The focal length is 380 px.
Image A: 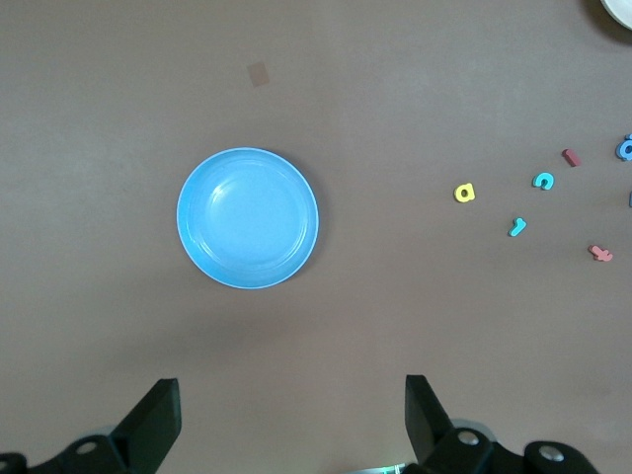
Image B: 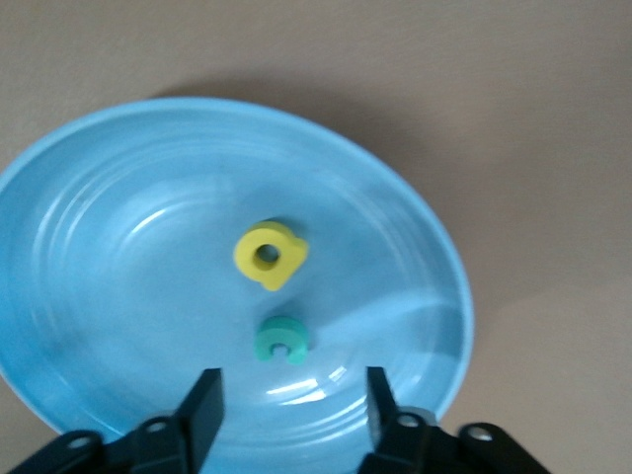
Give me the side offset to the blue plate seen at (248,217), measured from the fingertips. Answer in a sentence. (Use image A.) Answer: It's 91mm to the left.
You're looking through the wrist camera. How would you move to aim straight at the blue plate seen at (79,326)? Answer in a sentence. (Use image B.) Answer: Translate 97mm to the left and 24mm up.
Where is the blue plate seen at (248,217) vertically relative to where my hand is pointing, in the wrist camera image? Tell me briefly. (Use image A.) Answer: 62mm up relative to the gripper axis.
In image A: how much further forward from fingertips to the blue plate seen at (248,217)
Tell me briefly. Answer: Around 389mm to go.
